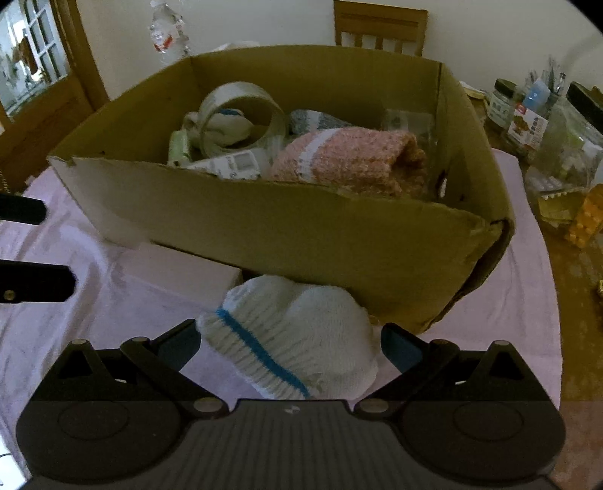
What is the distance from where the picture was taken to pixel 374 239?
0.317 ft

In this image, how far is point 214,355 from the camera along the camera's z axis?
0.161m

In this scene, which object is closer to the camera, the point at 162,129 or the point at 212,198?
the point at 212,198

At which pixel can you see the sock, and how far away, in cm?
(290, 335), 12.2 cm

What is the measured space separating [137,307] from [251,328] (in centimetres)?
11.7

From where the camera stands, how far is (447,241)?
85 mm

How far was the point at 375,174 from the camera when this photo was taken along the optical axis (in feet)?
0.359

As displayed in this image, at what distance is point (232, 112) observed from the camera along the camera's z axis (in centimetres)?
29.2

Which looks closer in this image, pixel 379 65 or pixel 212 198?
pixel 212 198

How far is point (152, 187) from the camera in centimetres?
11.7

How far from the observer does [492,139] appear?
0.957 feet

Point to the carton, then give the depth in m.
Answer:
(302,234), 0.108 m

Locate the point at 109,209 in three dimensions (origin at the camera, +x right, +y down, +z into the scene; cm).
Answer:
(-12.5, -3.4, 16.2)

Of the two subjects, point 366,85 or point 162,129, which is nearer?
point 366,85

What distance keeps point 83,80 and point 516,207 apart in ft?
8.022

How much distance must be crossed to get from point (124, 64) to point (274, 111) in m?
1.919

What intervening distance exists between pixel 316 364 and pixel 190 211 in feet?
0.298

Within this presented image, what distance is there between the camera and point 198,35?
1.060 m

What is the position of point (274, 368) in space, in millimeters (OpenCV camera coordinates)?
(-7, 49, 118)
